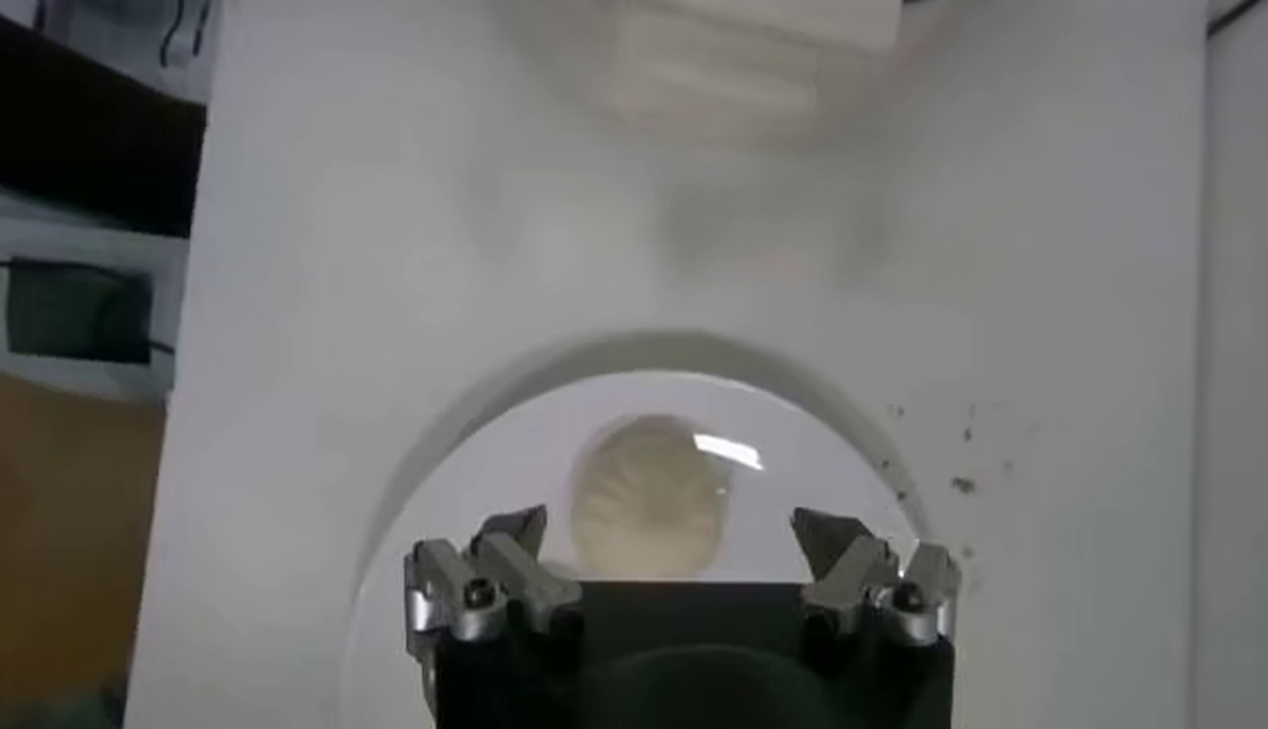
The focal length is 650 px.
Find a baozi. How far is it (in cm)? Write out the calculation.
Position in the image: (648, 496)
Opposite edges: (575, 498), (724, 498)
Apparent span = 724 - 575 = 149 px
Actual span: about 8.0 cm
Distance = focal length * actual span / apparent span = 650 * 8.0 / 149 = 34.9 cm
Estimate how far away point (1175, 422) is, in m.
0.39
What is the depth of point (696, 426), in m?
0.35
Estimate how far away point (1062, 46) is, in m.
0.40
